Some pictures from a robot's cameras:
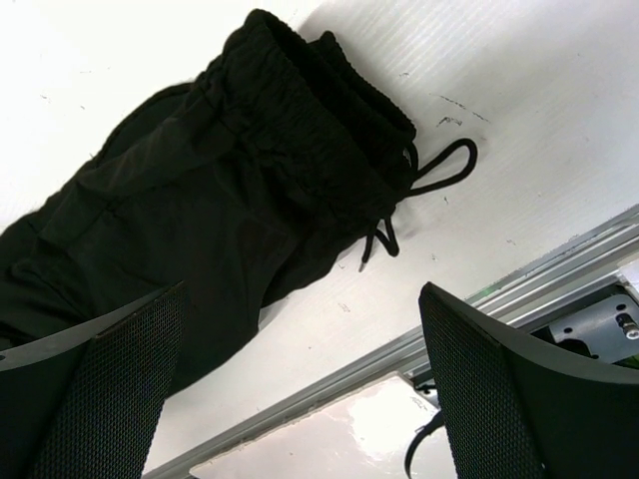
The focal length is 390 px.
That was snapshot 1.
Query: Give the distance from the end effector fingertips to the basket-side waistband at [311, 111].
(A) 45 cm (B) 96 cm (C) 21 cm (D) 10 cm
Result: D
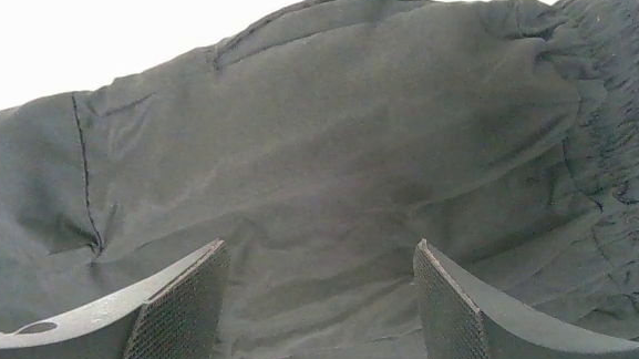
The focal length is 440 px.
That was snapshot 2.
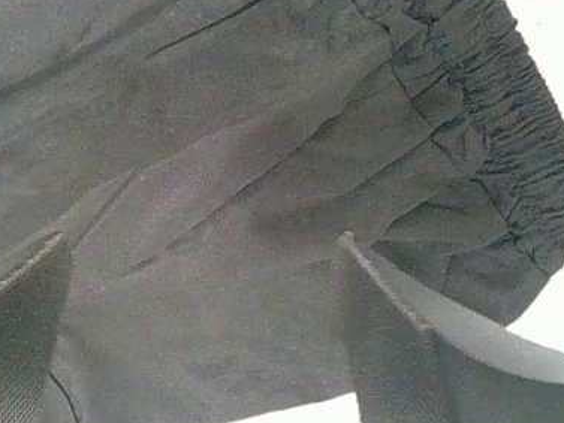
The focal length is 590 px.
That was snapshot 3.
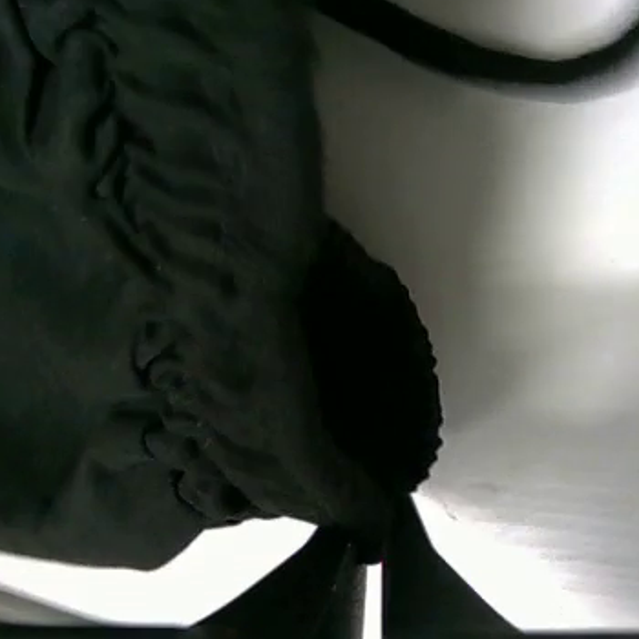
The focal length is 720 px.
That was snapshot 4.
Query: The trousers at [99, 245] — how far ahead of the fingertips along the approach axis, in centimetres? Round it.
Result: 4 cm
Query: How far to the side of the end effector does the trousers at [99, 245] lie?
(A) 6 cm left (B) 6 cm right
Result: A
